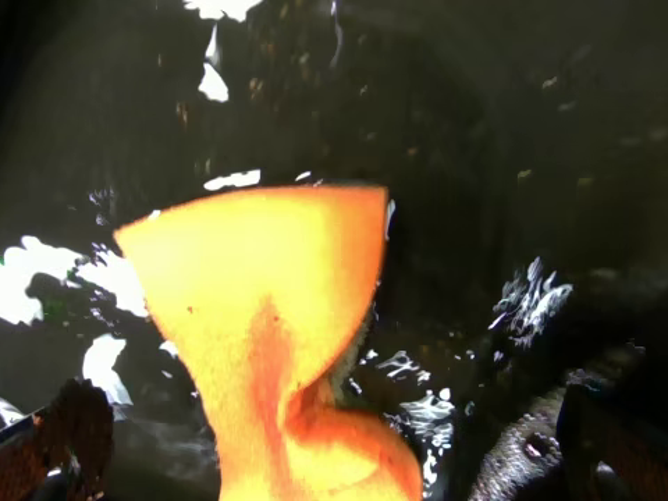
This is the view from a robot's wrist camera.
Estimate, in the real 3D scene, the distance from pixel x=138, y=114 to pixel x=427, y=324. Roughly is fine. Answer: approximately 9 cm
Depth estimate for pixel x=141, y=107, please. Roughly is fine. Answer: approximately 11 cm
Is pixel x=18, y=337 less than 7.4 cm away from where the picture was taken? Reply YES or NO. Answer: NO
